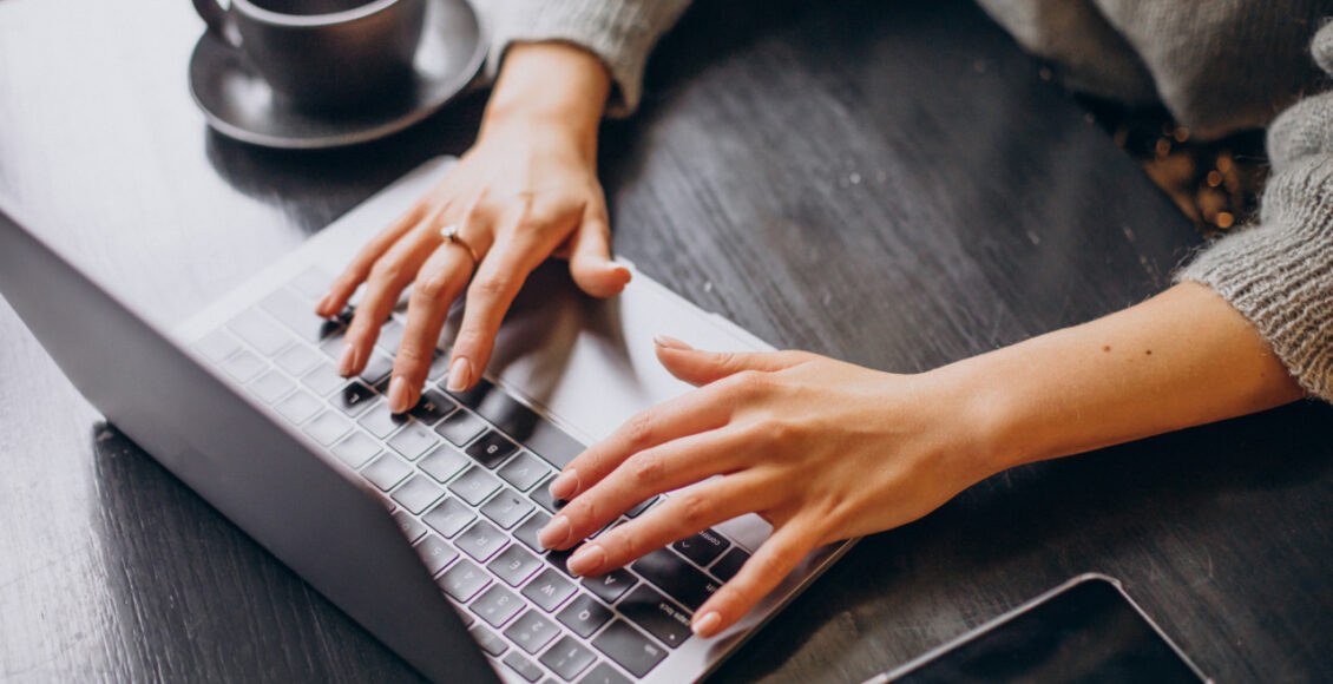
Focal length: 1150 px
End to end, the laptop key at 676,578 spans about 0.030 m.
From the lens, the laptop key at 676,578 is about 0.429 m away.
